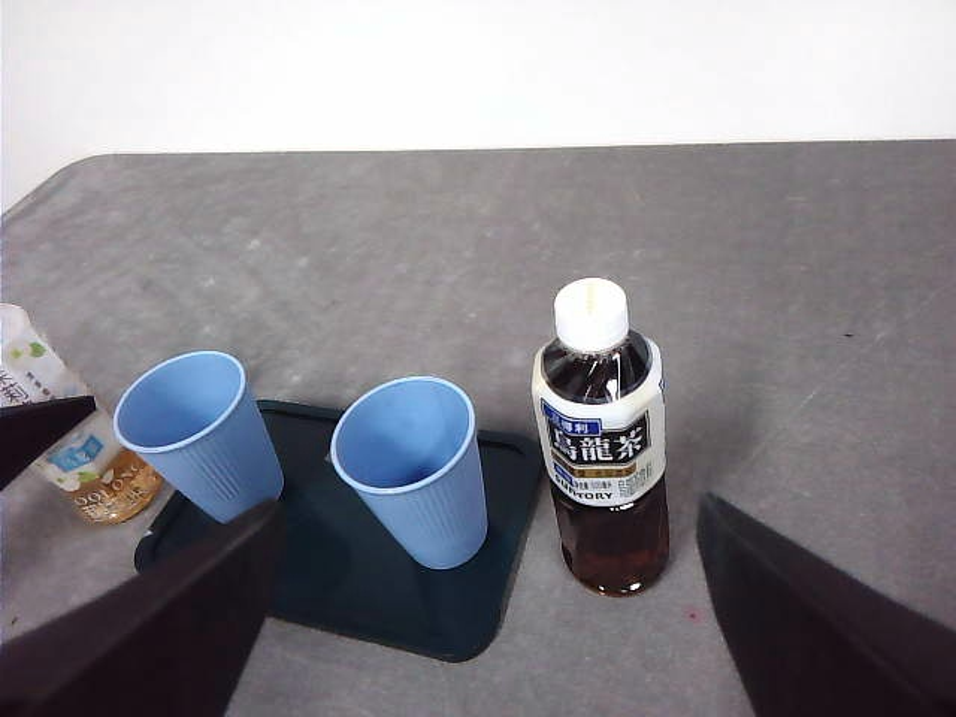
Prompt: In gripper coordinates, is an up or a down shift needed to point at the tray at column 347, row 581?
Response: Down

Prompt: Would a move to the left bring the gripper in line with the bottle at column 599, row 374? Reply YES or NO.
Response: NO

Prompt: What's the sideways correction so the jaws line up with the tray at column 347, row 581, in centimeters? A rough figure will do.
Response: Left by 9cm

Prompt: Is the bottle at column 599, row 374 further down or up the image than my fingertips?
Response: Up

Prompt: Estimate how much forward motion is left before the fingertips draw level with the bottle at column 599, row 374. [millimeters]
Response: 160mm

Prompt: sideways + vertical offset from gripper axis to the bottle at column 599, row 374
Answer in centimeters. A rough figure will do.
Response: Right by 5cm, down by 4cm

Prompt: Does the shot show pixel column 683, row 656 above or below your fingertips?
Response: Below

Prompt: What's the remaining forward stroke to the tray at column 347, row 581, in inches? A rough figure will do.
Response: 10in

